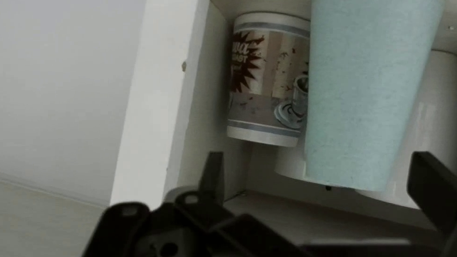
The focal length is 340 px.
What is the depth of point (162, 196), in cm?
23.2
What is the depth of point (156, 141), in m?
0.23
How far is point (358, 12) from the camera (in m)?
0.21
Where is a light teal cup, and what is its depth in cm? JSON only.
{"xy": [376, 10], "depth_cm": 20.5}
